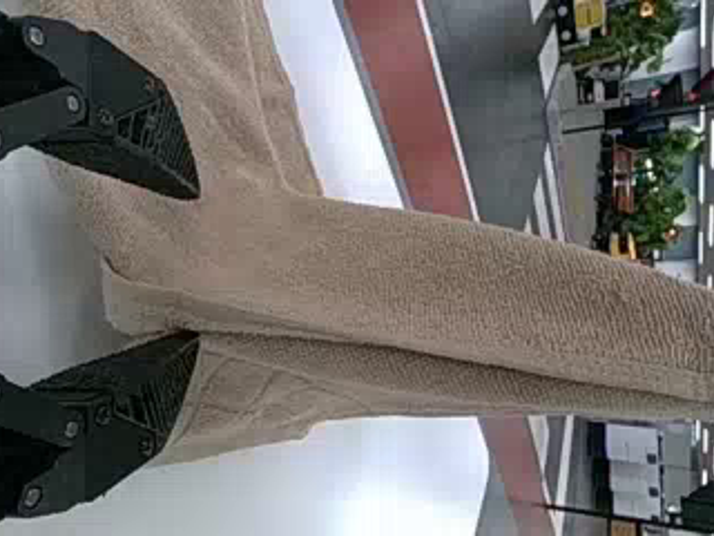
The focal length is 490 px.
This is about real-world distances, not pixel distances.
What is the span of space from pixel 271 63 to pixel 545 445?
5636 mm

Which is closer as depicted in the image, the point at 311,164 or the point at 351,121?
the point at 311,164

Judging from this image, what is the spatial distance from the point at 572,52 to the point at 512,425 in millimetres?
6265

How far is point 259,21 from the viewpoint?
334mm

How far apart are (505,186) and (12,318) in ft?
13.914

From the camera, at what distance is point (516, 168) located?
14.734 ft

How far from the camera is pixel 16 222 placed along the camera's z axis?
0.209 metres

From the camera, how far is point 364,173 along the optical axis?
1.519 ft

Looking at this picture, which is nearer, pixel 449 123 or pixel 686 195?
pixel 449 123

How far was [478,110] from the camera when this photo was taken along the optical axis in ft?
11.759

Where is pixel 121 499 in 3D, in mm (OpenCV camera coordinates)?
(-118, 116, 243)

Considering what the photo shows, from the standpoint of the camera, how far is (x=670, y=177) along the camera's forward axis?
829.4 centimetres

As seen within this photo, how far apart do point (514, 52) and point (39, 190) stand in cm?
524.7

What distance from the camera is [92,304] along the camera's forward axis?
0.773 feet

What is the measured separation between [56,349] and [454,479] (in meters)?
0.540

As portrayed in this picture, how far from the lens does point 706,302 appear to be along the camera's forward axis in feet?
0.535

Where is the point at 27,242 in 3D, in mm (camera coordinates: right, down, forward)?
(-143, -11, 212)

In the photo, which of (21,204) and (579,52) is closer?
(21,204)

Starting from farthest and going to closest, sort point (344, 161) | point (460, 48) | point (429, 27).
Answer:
point (460, 48)
point (429, 27)
point (344, 161)

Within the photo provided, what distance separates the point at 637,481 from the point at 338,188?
9090 millimetres

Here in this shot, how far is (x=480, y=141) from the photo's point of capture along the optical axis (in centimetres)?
357.5

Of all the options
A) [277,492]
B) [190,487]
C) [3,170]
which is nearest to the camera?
[3,170]

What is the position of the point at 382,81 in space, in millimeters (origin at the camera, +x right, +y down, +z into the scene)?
(122, -878, 2265)
